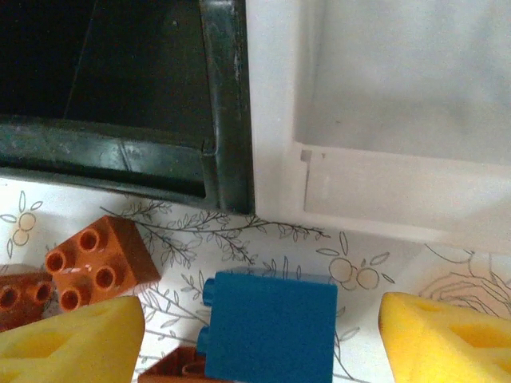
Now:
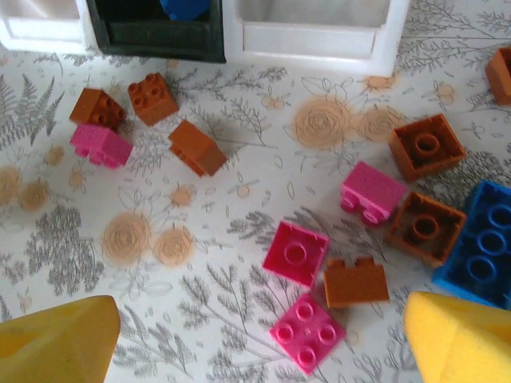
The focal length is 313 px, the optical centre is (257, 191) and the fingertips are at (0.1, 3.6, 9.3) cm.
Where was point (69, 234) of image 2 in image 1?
out of view
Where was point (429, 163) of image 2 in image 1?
out of view
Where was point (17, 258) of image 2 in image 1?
out of view
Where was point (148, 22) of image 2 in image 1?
[67, 129]
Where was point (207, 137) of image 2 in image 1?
out of view
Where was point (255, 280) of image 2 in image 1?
out of view
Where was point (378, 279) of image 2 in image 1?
out of view
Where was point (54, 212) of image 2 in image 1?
out of view
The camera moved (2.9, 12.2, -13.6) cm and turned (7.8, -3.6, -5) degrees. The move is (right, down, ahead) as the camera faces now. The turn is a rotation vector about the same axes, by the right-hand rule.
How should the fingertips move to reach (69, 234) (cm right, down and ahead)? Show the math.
Match in image 1: out of view, so can't triangulate
Estimated depth ~ 25.0 cm
Right of the camera ~ -15.2 cm
Down from the camera ~ 3.5 cm
From the fingertips = (right, down, depth) - fingertips = (-15.2, 3.5, 25.0) - (0.1, 3.6, 9.3) = (-15.3, -0.1, 15.7) cm
Between the fingers? no
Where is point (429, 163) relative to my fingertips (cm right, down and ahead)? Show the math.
Match in image 1: out of view, so can't triangulate
Estimated depth ~ 19.6 cm
Right of the camera = (x - centre x) * depth / focal length = (429 - 257) * 19.6 / 313 = 10.8 cm
Down from the camera = (y - centre y) * depth / focal length = (163 - 191) * 19.6 / 313 = -1.8 cm
From the fingertips = (right, down, depth) - fingertips = (10.8, -1.8, 19.6) - (0.1, 3.6, 9.3) = (10.7, -5.4, 10.3) cm
Between the fingers? no
